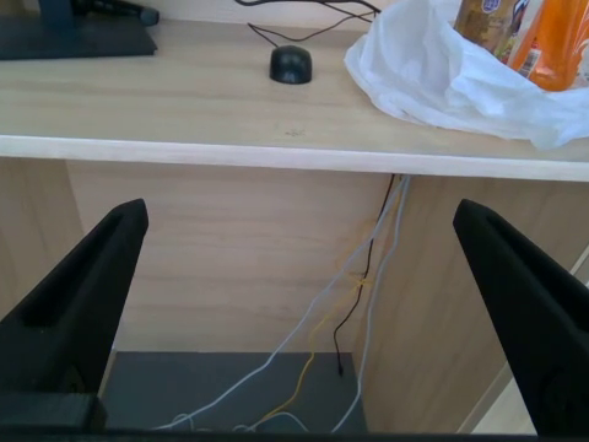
(1) please estimate depth for the point at (156, 424)
Solution: About 1.041 meters
(2) Depth reading at the point at (182, 284)?
Solution: About 1.050 meters
(3) Judging by depth only, is the point at (179, 258) nearer to the viewer than the point at (9, 238)? (Y/N)
Solution: N
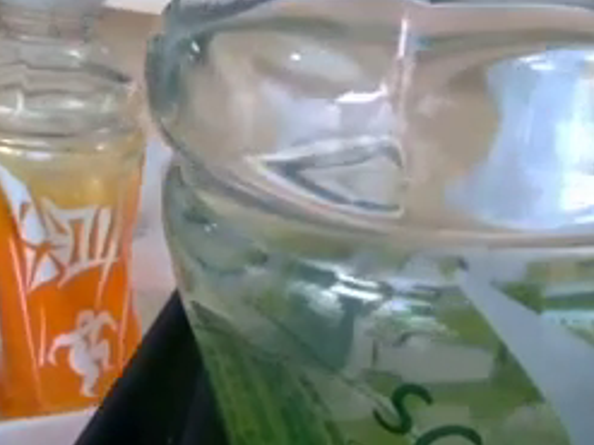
(4) please estimate depth for the point at (248, 434)
Solution: About 0.085 meters
(5) Depth reading at the point at (150, 275)?
Solution: About 0.404 meters
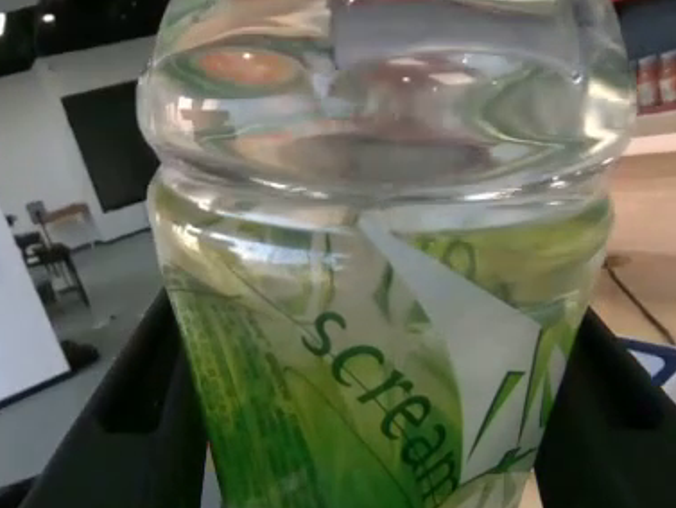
(6) please estimate depth for the point at (318, 332)
Solution: About 0.073 meters
(7) Depth reading at the point at (653, 503)?
Solution: About 0.070 meters
